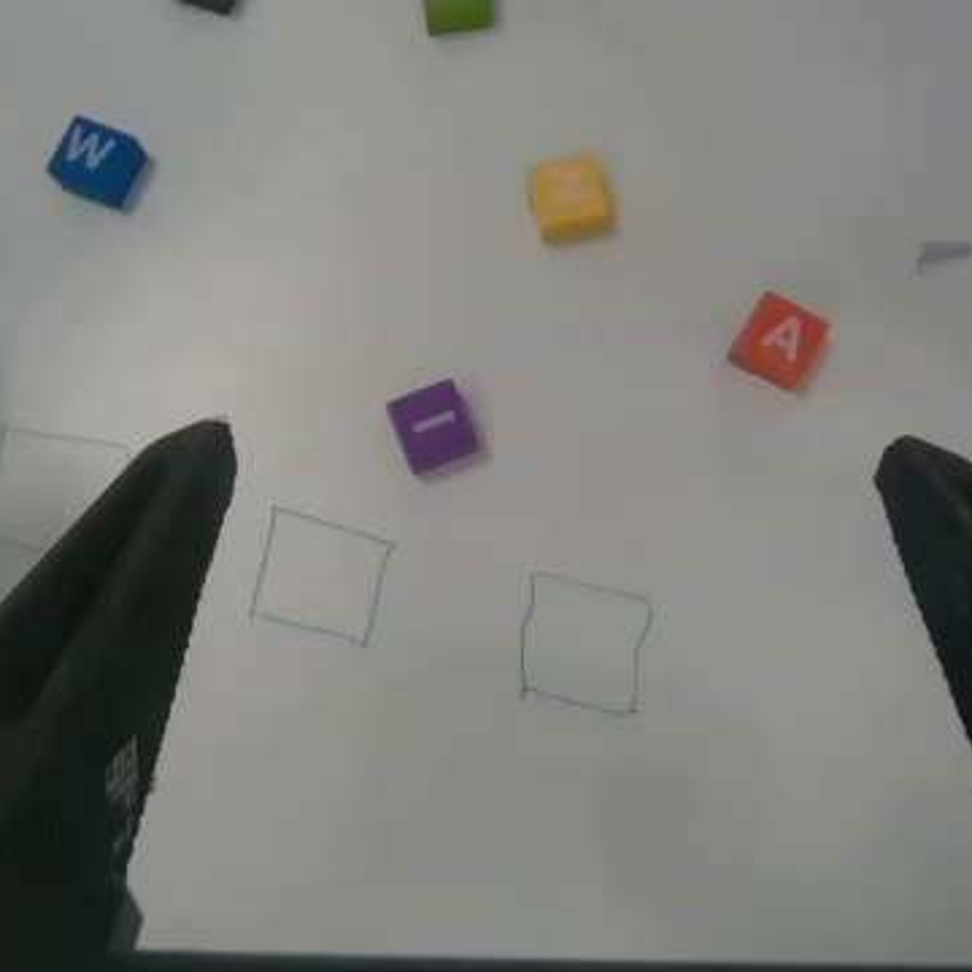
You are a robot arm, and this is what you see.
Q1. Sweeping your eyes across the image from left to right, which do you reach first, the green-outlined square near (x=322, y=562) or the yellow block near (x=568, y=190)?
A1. the green-outlined square

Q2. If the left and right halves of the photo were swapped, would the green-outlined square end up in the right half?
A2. yes

